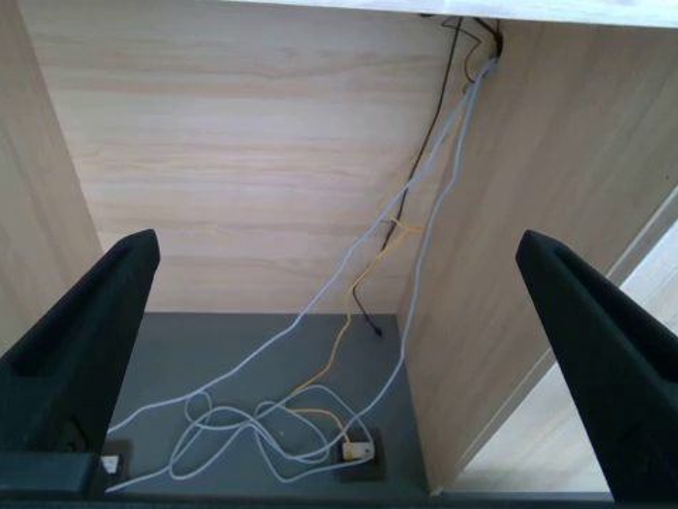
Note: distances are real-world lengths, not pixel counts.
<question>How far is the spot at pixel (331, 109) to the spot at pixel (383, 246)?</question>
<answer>0.352 meters</answer>
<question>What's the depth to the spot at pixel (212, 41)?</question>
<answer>0.740 meters</answer>
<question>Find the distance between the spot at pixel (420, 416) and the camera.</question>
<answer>1.050 meters</answer>
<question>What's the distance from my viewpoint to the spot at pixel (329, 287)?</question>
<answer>1.156 meters</answer>
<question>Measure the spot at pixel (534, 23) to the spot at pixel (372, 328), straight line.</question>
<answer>0.752 meters</answer>
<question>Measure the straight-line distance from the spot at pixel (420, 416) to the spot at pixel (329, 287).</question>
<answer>0.354 meters</answer>
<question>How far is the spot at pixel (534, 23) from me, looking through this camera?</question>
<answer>0.670 meters</answer>
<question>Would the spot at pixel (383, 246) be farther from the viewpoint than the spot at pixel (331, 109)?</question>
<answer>yes</answer>
